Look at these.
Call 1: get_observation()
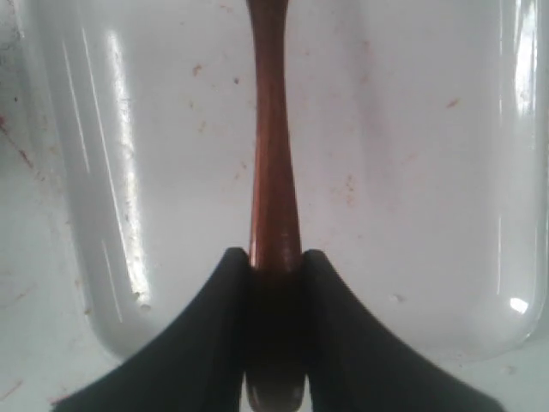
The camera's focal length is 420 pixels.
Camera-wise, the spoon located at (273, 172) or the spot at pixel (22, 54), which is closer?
spoon located at (273, 172)
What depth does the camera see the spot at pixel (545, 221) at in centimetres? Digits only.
18
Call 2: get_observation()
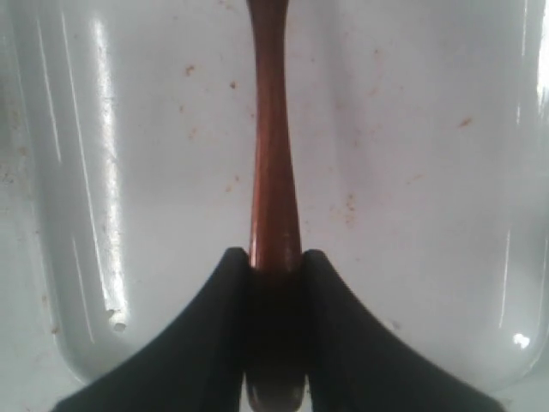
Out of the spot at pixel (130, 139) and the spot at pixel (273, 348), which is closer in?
spot at pixel (273, 348)
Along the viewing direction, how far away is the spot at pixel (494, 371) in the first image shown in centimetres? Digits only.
19
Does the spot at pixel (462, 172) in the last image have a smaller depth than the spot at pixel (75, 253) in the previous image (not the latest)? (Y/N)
Y
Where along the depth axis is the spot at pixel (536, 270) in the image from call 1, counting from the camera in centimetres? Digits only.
19
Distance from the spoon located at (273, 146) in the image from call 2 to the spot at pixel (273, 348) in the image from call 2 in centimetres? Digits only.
5
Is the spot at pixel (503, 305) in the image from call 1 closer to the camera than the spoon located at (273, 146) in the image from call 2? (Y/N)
N
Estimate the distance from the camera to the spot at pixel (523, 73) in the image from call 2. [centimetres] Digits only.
16
